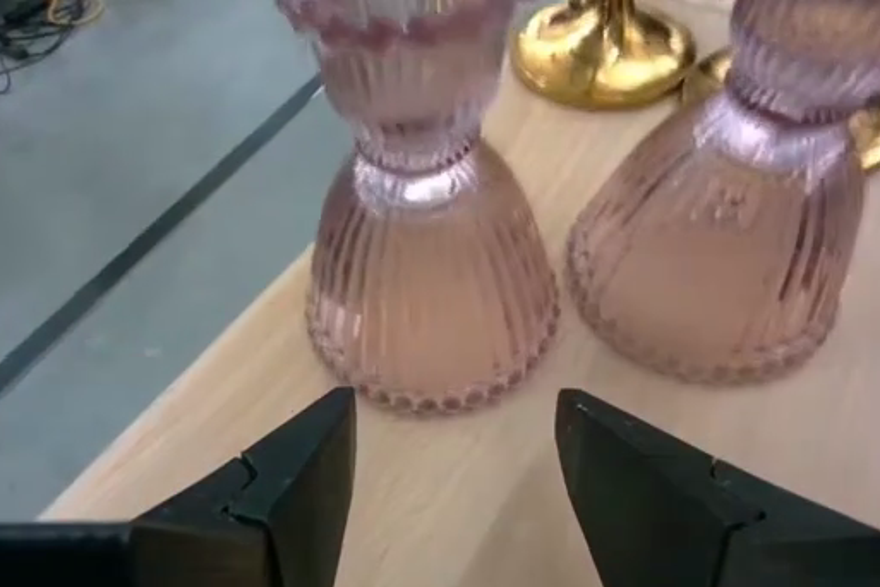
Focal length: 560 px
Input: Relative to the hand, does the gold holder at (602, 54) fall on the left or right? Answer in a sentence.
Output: In the photo, the gold holder at (602, 54) is found to the right of the gripper.
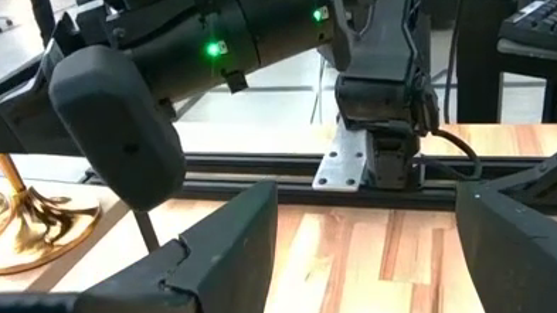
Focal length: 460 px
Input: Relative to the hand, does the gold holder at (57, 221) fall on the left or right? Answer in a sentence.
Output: In the photo, the gold holder at (57, 221) is found to the left of the gripper.
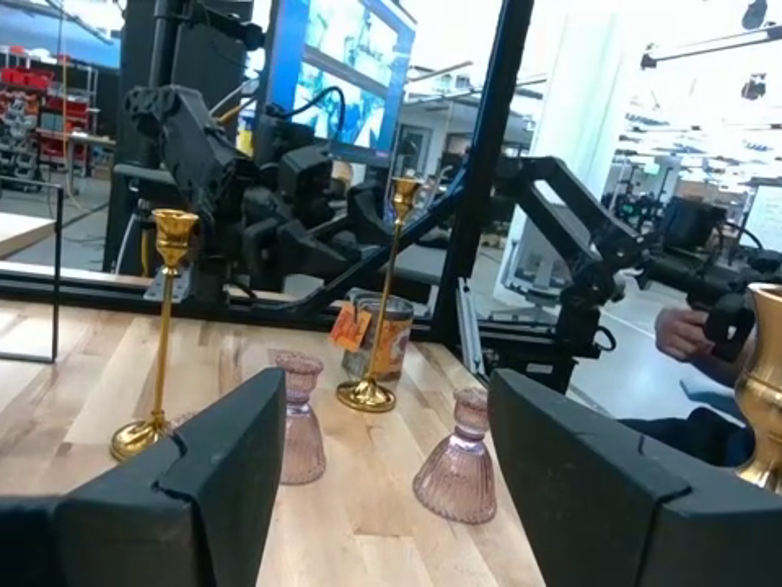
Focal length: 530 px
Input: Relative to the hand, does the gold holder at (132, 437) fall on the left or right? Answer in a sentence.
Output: In the photo, the gold holder at (132, 437) is found to the left of the gripper.
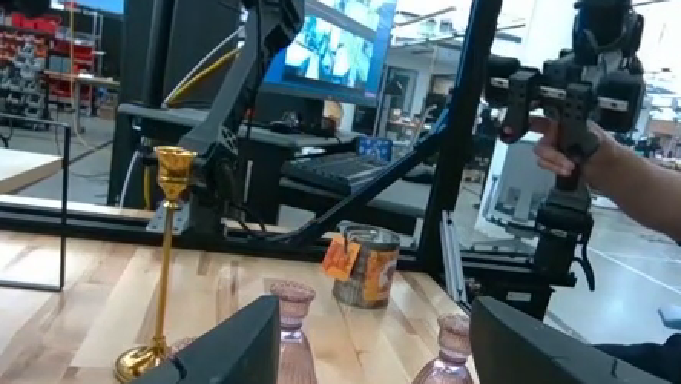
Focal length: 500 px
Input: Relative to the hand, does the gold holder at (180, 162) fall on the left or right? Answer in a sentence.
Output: In the photo, the gold holder at (180, 162) is found to the left of the gripper.
